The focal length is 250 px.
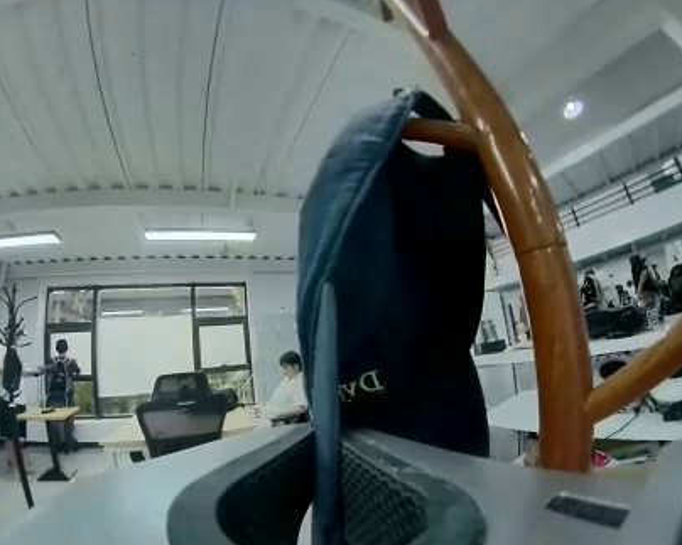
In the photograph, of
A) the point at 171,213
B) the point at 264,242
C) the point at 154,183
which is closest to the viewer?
the point at 154,183

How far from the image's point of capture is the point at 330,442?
83 mm

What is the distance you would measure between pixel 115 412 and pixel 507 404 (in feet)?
15.76

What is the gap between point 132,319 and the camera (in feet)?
10.30

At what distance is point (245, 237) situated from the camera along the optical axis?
8.562 feet

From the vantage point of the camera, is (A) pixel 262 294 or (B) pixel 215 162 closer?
(B) pixel 215 162

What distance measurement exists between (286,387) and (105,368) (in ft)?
10.13

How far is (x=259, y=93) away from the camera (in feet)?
4.95

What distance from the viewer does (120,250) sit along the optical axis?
293.1 cm

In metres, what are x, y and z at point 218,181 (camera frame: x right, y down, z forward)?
(-1.152, -0.905, 2.244)

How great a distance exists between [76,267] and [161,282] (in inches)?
55.47

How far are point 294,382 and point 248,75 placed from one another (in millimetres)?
2456

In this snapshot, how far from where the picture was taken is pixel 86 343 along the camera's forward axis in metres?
2.65

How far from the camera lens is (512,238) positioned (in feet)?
0.43

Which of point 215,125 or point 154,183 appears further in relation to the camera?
point 154,183

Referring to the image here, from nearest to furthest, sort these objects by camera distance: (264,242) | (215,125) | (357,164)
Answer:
1. (357,164)
2. (215,125)
3. (264,242)

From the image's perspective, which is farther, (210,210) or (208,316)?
(208,316)

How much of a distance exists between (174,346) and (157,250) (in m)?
1.54

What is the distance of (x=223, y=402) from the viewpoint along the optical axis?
49.57 inches

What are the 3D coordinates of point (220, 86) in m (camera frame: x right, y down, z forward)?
(-0.738, -1.229, 1.373)

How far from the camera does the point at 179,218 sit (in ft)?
8.71

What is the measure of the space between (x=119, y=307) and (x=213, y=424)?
3309mm

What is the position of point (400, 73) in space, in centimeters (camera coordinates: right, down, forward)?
(42.6, -135.3, 152.4)
